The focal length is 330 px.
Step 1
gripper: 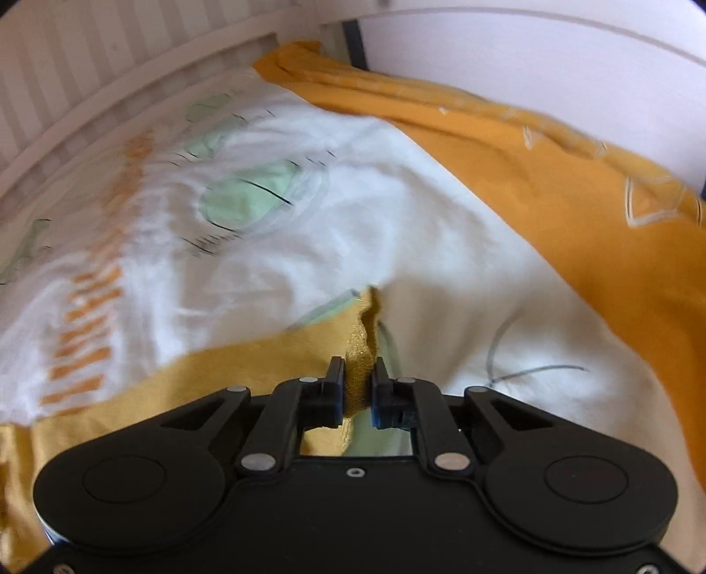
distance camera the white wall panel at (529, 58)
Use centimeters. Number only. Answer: 25.3
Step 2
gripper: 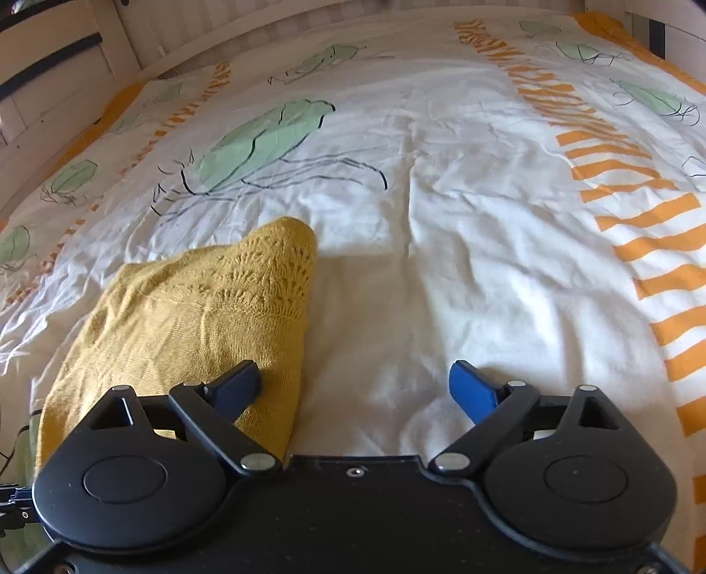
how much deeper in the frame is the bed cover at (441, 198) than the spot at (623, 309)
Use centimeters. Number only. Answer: 9.9
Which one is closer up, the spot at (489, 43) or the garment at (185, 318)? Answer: garment at (185, 318)
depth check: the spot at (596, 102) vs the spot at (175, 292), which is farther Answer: spot at (596, 102)
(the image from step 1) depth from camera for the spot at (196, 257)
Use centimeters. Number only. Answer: 25.7
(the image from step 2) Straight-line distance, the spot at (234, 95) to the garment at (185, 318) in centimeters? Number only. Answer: 77.7
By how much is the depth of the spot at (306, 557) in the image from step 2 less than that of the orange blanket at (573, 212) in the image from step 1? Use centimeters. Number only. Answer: 12.1
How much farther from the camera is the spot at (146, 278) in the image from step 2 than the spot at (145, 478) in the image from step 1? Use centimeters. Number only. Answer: 16.2
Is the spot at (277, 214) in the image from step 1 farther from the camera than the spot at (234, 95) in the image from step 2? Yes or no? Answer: no
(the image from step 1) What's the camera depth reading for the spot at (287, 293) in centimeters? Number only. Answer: 21.3
